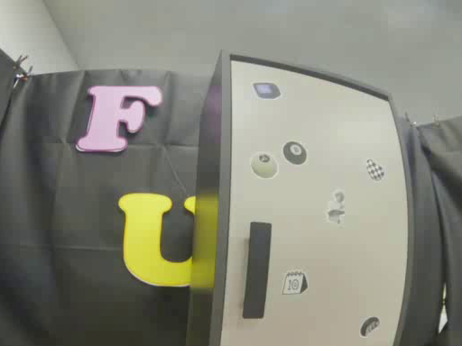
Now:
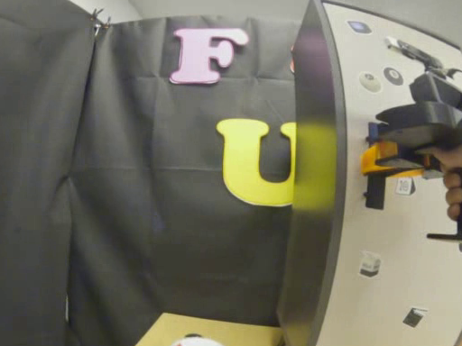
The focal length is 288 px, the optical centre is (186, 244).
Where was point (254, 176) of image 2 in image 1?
[155, 255]
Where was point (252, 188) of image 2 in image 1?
[152, 268]
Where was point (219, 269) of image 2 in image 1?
out of view
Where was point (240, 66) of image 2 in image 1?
[150, 131]
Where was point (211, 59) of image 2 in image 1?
[120, 122]
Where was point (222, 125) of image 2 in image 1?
[124, 200]
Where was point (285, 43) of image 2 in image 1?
[199, 104]
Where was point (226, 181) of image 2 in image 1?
[125, 261]
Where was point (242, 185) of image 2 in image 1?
[142, 265]
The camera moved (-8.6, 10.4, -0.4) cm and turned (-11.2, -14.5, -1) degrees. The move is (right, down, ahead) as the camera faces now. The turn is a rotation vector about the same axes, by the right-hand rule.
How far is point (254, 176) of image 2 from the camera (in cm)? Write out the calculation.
Match in image 1: (155, 255)
Lens distortion: too large to triangulate
Depth ≈ 81.8 cm
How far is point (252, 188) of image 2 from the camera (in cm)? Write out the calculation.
Match in image 1: (152, 268)
Lens distortion: too large to triangulate
Depth ≈ 82.7 cm
